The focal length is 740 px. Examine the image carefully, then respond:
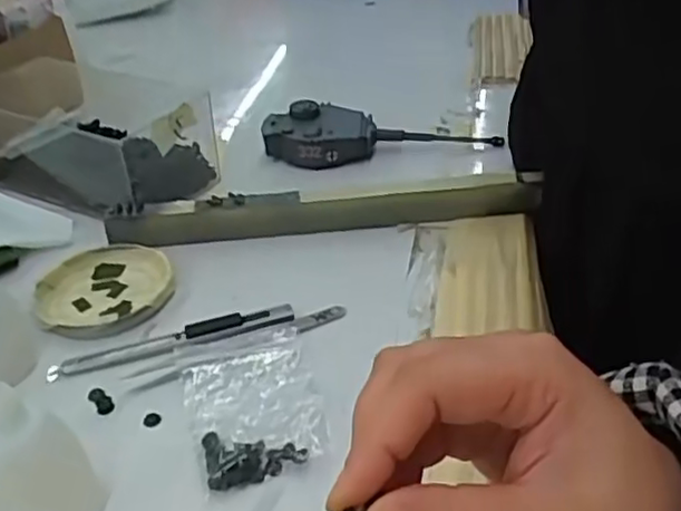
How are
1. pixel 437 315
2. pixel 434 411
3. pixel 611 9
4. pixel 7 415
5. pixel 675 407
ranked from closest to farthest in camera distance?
pixel 434 411 → pixel 675 407 → pixel 7 415 → pixel 437 315 → pixel 611 9

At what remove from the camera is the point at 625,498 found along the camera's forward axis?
0.223 m

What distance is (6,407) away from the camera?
0.968ft

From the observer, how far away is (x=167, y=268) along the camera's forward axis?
479mm

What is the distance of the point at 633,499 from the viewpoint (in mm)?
224

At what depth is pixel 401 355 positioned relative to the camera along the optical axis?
23.7 centimetres

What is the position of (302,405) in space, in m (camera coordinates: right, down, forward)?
(-0.018, 0.073, 0.368)

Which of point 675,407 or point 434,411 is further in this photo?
point 675,407

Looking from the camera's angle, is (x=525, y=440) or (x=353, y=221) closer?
(x=525, y=440)

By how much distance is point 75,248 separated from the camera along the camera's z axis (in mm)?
520

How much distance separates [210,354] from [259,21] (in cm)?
83.8

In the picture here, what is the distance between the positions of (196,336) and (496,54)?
45.6cm

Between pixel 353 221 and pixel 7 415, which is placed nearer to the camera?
pixel 7 415

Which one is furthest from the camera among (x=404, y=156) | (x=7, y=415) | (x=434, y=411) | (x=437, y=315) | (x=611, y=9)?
(x=404, y=156)

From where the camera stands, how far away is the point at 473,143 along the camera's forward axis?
1.930ft

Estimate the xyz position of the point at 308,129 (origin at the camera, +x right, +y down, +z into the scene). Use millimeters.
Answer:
(-25, -97, 573)

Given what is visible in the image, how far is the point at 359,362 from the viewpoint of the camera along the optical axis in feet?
1.315

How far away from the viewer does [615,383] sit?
27.2 centimetres

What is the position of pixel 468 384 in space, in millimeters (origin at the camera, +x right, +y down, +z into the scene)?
(38, 38, 221)

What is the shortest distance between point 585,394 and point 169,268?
314 mm

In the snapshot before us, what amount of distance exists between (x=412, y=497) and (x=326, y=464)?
0.136m

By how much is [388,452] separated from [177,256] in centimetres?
30.7

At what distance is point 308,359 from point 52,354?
0.143m
